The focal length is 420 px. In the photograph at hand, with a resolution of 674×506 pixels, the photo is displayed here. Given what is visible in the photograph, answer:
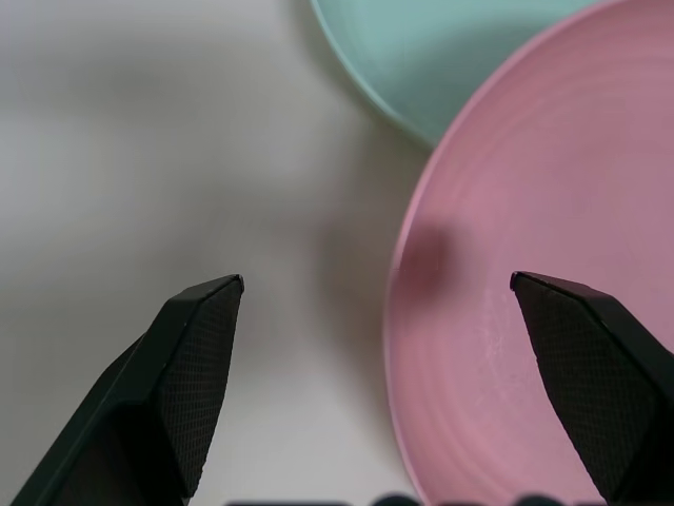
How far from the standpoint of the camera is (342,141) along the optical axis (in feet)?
0.51

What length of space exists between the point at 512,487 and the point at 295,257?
0.11 m

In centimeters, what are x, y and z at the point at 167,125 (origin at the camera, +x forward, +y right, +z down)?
(14.9, -6.0, -4.6)

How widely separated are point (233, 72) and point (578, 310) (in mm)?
139

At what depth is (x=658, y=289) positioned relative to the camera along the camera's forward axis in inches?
5.73

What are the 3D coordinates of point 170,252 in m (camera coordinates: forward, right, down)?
(0.143, -0.056, 0.000)

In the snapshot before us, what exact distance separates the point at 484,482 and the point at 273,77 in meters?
0.16

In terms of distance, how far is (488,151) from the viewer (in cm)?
13.0

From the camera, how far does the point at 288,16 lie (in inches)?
6.35

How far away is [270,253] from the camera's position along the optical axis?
0.15 metres

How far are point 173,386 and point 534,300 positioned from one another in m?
0.08

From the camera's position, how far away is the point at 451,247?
0.14 meters

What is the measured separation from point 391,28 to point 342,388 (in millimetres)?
140

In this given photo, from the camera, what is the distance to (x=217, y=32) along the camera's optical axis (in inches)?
6.18

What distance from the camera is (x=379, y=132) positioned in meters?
0.16

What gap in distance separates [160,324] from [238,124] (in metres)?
0.10

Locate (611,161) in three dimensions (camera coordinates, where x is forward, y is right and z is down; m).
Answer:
(0.143, 0.097, -0.032)

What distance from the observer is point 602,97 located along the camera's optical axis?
0.445ft
